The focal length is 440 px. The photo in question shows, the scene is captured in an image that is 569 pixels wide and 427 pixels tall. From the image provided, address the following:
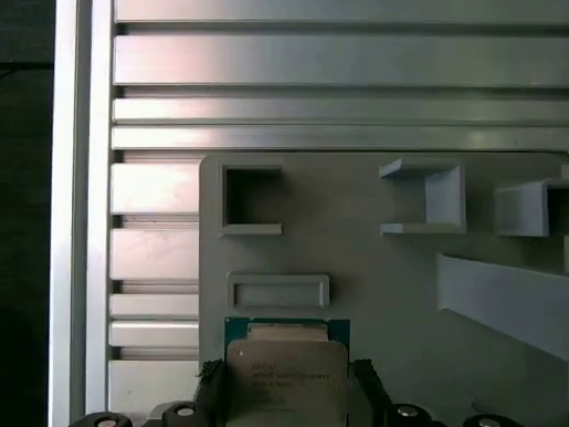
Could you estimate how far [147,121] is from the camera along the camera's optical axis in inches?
10.47

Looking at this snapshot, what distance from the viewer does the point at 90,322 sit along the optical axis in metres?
0.260

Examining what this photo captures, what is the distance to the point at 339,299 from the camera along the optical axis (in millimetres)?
261

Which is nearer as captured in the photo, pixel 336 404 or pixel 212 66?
pixel 336 404

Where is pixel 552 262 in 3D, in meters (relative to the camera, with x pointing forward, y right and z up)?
(0.270, 0.161, -0.029)

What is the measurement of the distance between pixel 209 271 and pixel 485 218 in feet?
0.549

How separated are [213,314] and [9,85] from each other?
112.6 cm

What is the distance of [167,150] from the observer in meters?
0.266

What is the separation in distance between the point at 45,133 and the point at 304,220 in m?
1.046

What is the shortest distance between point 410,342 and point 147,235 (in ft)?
0.555

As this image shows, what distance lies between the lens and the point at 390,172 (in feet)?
0.802

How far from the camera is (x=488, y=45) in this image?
276mm

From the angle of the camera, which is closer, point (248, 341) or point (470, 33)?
point (248, 341)

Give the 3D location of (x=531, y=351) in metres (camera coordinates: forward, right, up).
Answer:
(0.268, 0.147, -0.082)

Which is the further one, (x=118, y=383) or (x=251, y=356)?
(x=118, y=383)

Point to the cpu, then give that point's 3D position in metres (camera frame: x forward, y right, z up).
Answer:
(286, 388), at (0.153, 0.001, -0.061)

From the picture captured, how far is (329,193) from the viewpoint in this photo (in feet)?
0.862

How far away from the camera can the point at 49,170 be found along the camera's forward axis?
107.4 cm
